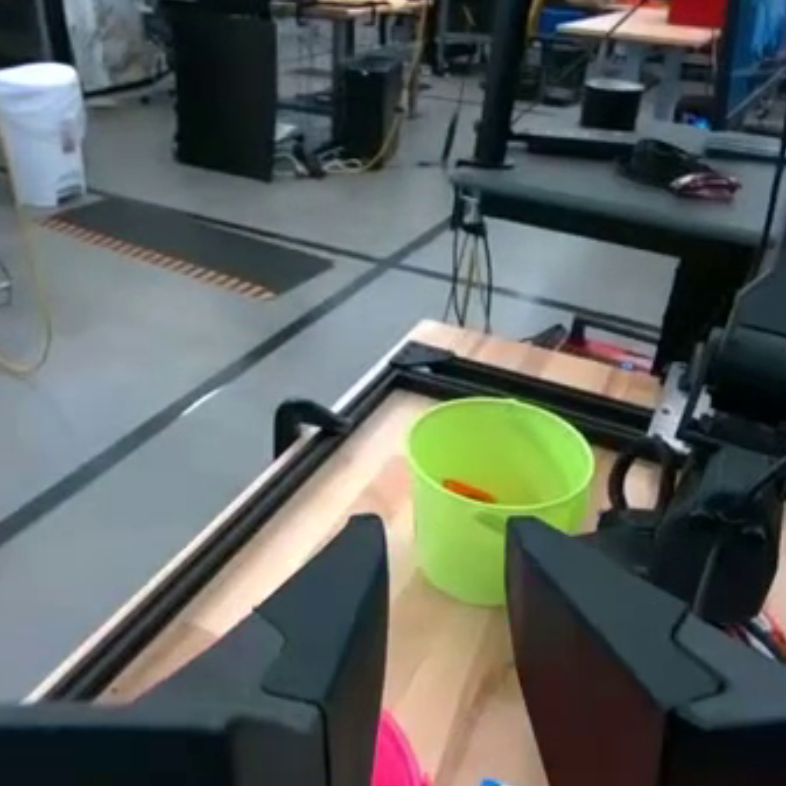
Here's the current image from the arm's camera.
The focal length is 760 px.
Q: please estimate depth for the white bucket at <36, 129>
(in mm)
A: About 3658 millimeters.
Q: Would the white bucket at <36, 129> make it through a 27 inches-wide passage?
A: Yep.
